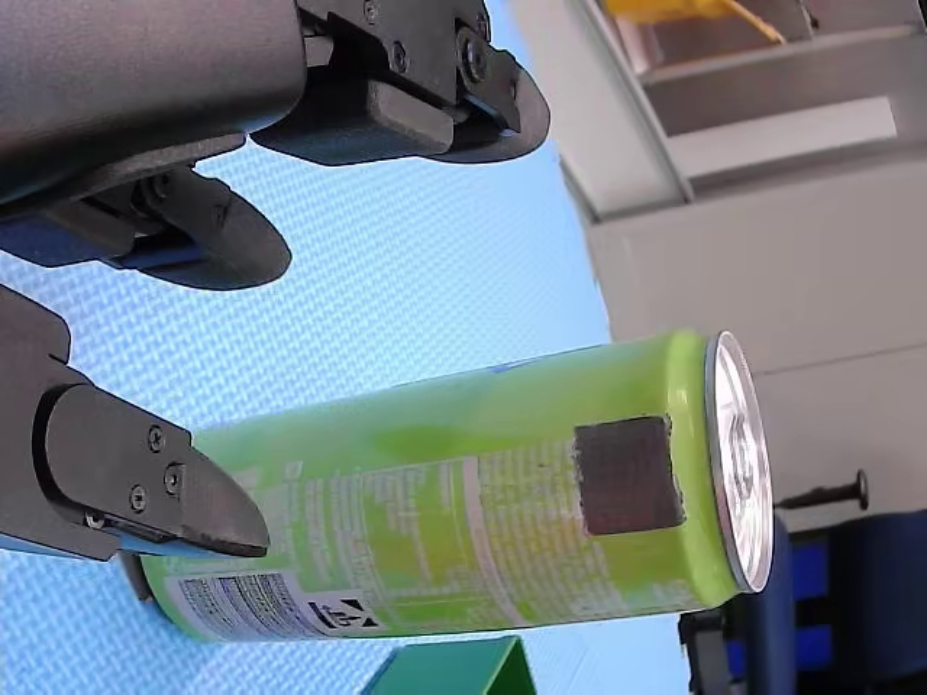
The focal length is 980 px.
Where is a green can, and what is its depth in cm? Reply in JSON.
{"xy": [478, 500], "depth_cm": 17.8}
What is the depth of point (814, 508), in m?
2.313
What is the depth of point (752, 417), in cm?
19.4
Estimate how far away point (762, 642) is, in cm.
193.9
